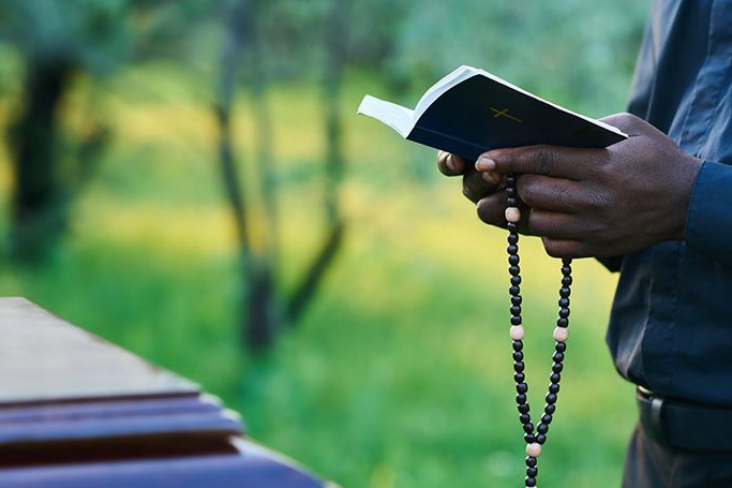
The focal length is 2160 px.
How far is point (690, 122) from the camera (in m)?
1.632
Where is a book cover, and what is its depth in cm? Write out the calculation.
Location: (488, 116)
Endpoints: (359, 107), (625, 135)
Apparent size = √((625 - 359)² + (135 - 107)²) = 267 px
Actual size ≈ 18.0 cm
Depth = focal length × actual size / apparent size = 2160 × 18.0 / 267 = 145.6 cm
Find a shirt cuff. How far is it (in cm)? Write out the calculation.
Location: (726, 213)
Endpoints: (725, 265), (726, 164)
Apparent size = √((726 - 725)² + (265 - 164)²) = 101 px
Actual size ≈ 7.0 cm
Depth = focal length × actual size / apparent size = 2160 × 7.0 / 101 = 149.7 cm
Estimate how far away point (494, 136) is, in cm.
148.7
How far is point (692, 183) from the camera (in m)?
1.516
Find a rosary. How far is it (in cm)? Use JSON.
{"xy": [555, 361], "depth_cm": 156.9}
